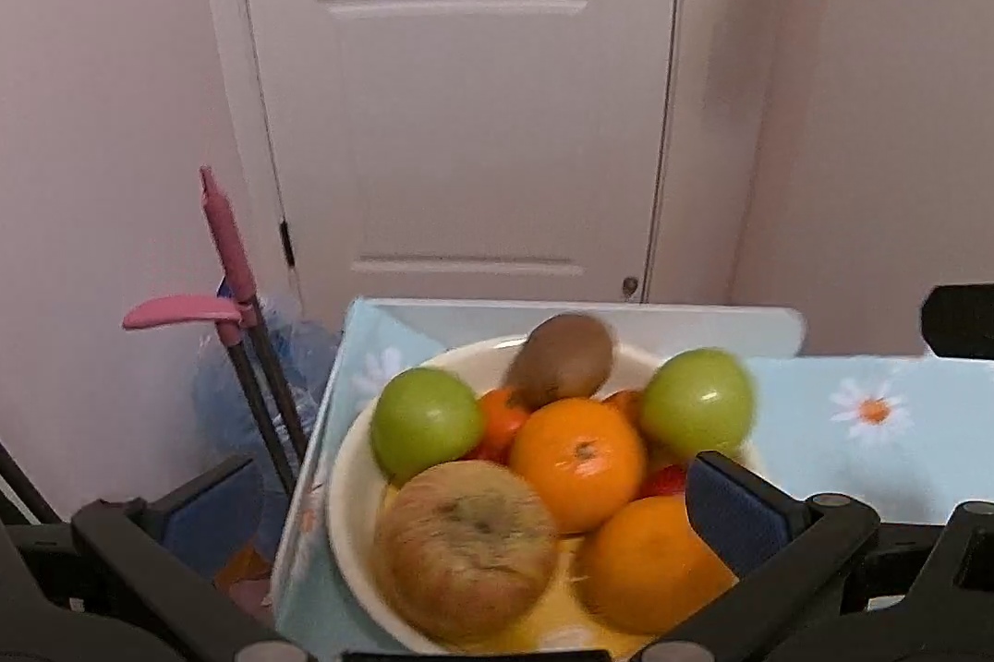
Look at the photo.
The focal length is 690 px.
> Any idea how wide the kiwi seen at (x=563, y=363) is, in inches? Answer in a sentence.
To fit around the kiwi seen at (x=563, y=363), the fingers should spread 2.3 inches.
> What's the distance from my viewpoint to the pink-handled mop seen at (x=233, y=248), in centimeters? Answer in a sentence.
The estimated depth of the pink-handled mop seen at (x=233, y=248) from the camera is 49.4 centimeters.
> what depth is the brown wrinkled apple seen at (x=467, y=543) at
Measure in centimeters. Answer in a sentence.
The distance from the camera to the brown wrinkled apple seen at (x=467, y=543) is 24.0 centimeters.
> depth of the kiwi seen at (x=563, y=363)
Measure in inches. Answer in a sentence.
The z-distance from the camera to the kiwi seen at (x=563, y=363) is 12.4 inches.
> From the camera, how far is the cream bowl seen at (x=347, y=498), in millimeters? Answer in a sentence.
In camera coordinates, the cream bowl seen at (x=347, y=498) has a depth of 299 millimeters.
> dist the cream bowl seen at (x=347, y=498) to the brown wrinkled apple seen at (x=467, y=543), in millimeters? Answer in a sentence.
In the real scene, the cream bowl seen at (x=347, y=498) and the brown wrinkled apple seen at (x=467, y=543) are separated by 81 millimeters, point to point.
